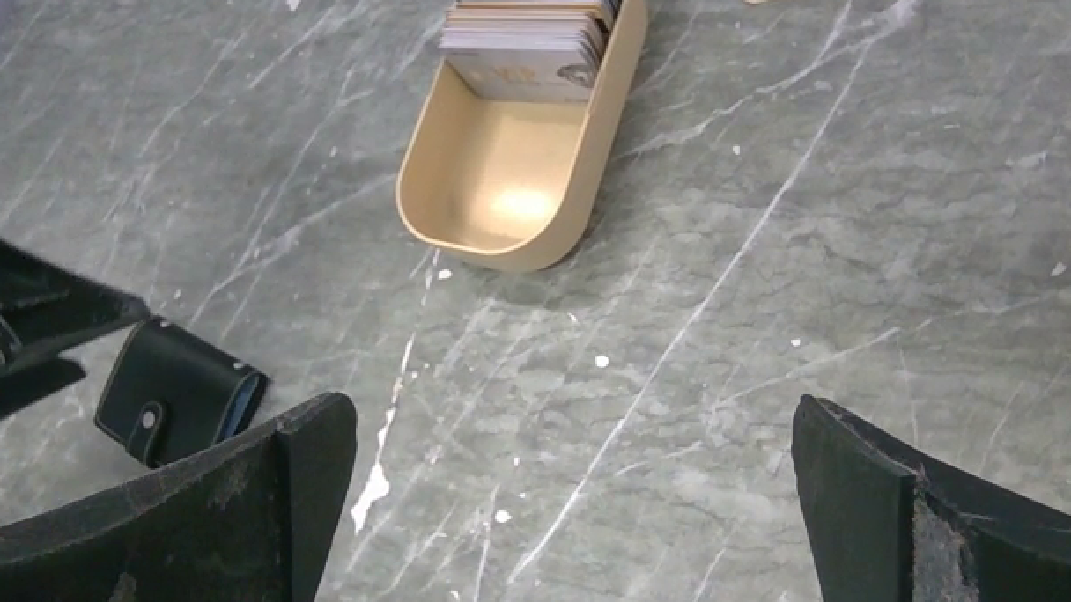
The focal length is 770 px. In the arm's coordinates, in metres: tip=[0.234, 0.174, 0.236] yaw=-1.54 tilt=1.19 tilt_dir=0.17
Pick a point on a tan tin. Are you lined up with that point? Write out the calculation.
Tan tin: pixel (518, 199)
Spot straight below the gripper: (753, 493)
Offset right in the picture ≈ -0.123 m
Offset up in the picture ≈ 0.166 m
Picture right, in the arm's axes = (cos(yaw), sin(yaw)) = (cos(-1.54), sin(-1.54)) = (0.031, -1.000)
Picture up, in the arm's axes = (-sin(yaw), cos(yaw)) = (1.000, 0.031)
Move = offset right · picture right + offset up · picture up = -0.123 · (0.031, -1.000) + 0.166 · (1.000, 0.031) = (0.162, 0.128) m
New position = tip + move = (0.234, 0.174) + (0.162, 0.128) = (0.396, 0.302) m
Length of the move = √(0.162² + 0.128²) = 0.206 m
Lined up (within 0.02 m)? 0.206 ≥ 0.02, so no
